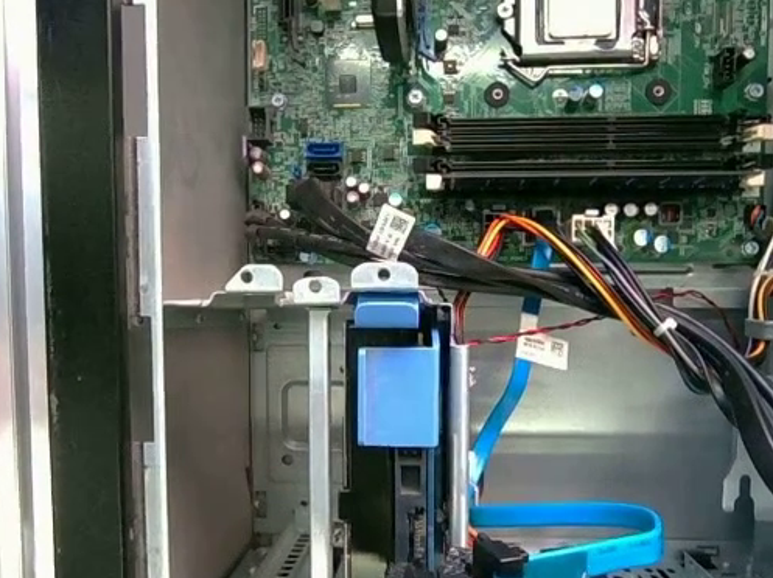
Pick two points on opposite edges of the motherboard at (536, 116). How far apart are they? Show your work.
Physical size ≈ 23.8 cm
Edge pixels: (249, 116), (767, 116)
Size in the image = 767 - 249 = 518 px
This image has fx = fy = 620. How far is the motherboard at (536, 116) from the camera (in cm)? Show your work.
Distance from the camera = focal length · physical size / size in the image = 620 · 23.8 / 518 = 28.5 cm
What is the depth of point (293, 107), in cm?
29.6
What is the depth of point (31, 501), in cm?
34.0
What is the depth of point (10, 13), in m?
0.32
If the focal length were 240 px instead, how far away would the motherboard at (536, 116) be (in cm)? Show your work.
Distance from the camera = focal length · physical size / size in the image = 240 · 23.8 / 518 = 11.0 cm
